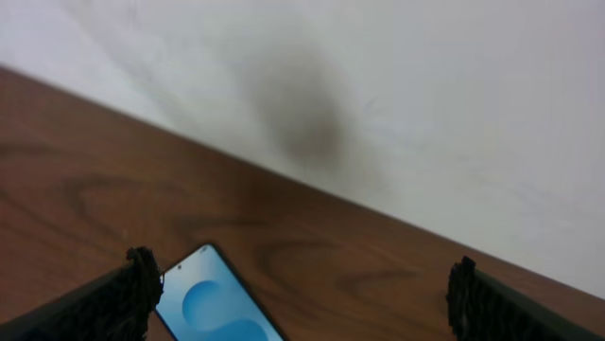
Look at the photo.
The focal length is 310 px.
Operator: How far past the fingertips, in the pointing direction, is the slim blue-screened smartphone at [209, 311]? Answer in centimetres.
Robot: 12.9 centimetres
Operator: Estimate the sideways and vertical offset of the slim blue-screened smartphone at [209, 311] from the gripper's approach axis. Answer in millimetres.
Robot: 89 millimetres to the left and 173 millimetres down
